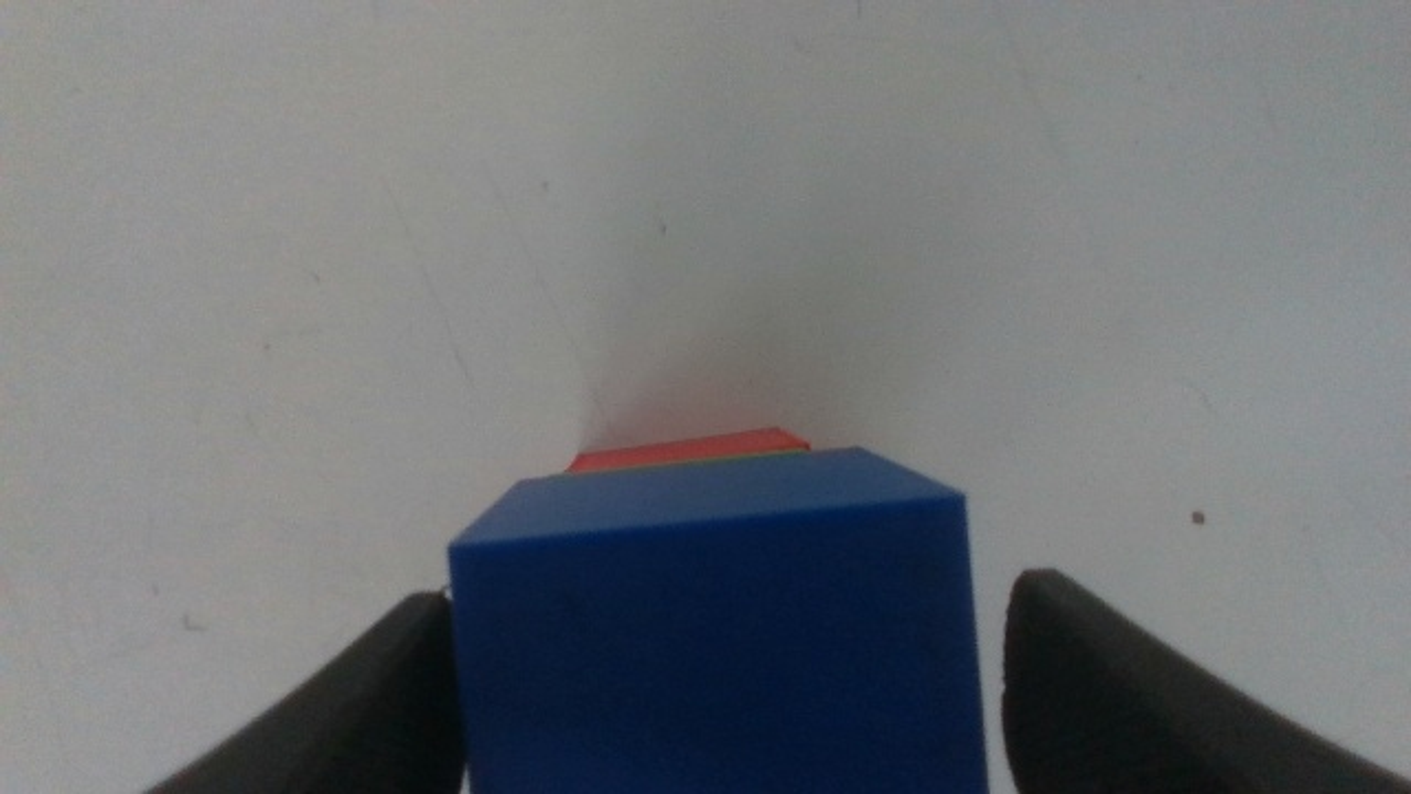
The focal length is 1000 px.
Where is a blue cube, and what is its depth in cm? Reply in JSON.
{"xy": [717, 607], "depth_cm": 10.2}
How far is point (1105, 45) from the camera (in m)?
0.226
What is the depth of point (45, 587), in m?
0.226
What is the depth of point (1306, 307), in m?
0.229
